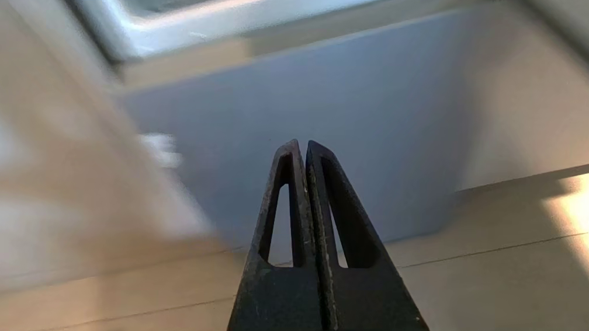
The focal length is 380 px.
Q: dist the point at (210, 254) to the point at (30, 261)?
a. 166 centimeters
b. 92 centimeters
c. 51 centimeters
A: c. 51 centimeters
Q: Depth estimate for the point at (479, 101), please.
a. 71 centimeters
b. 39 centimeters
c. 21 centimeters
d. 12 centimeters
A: a. 71 centimeters
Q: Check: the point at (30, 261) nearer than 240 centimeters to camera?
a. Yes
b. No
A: a. Yes
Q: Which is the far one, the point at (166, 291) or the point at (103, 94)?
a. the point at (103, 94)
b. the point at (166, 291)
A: b. the point at (166, 291)
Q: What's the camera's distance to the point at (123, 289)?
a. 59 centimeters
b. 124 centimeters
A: b. 124 centimeters
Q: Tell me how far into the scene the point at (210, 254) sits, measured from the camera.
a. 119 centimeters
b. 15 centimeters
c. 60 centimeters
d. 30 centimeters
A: a. 119 centimeters
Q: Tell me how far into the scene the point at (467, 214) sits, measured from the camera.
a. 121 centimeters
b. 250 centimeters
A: a. 121 centimeters
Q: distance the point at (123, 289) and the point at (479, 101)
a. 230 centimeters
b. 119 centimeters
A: b. 119 centimeters
